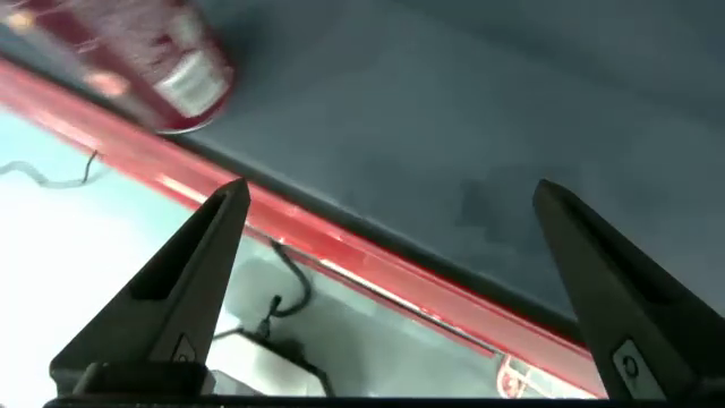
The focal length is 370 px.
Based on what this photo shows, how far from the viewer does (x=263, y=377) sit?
939 mm

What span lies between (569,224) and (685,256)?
14.3 cm

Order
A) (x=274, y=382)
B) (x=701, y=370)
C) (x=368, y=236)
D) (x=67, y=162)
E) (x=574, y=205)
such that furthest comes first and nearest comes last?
(x=67, y=162) → (x=274, y=382) → (x=368, y=236) → (x=574, y=205) → (x=701, y=370)

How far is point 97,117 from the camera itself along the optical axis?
0.739 feet

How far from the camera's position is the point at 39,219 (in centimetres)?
116.7

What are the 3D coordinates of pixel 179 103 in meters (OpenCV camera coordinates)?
(-0.091, -0.050, 0.183)

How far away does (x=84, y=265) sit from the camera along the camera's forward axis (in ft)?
3.665

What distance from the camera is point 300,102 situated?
0.712ft

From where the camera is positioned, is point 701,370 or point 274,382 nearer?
point 701,370

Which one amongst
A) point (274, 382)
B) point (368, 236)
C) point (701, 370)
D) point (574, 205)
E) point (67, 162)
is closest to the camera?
point (701, 370)

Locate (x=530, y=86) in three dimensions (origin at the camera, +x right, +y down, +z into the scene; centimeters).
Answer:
(9.8, -6.9, 21.5)

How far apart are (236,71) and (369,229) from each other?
0.407 ft

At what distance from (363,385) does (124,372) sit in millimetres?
1077

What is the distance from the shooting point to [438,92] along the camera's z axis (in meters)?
0.215

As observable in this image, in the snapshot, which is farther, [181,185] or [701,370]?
[181,185]

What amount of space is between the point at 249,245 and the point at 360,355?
18.07 inches

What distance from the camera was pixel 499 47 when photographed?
223 millimetres

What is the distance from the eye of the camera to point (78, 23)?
122mm

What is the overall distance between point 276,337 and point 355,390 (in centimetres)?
26.4

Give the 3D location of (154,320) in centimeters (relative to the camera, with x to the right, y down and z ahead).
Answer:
(-4.0, 2.2, 7.0)

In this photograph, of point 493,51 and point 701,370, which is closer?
point 701,370

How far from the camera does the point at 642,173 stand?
200mm

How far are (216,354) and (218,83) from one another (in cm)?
91.7
